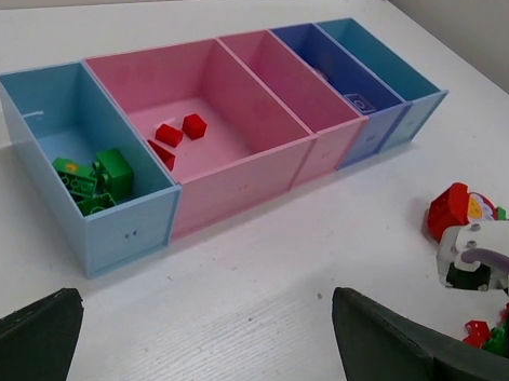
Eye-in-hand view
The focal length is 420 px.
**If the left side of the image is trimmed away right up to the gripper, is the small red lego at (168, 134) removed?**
Yes.

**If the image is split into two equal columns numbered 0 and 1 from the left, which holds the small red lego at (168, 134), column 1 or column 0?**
Column 0.

